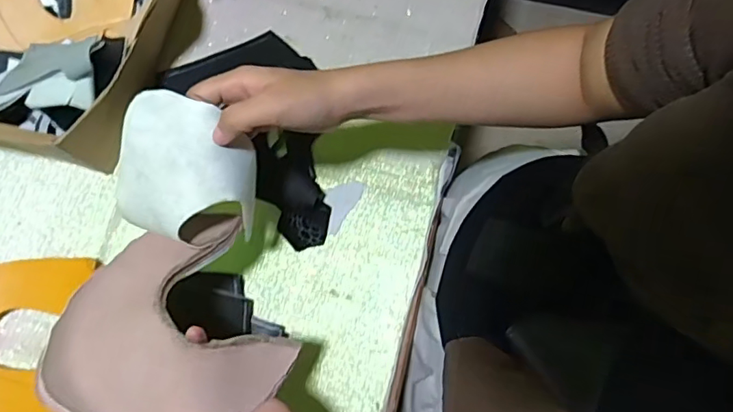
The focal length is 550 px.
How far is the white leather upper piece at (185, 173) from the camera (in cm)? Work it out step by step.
Edges: (173, 91), (173, 239)
Physical size ≈ 10.7 cm
Size in pixels = 239 - 91 = 148 px
Distance from the camera = focal length · physical size / size in pixels = 550 · 10.7 / 148 = 39.8 cm
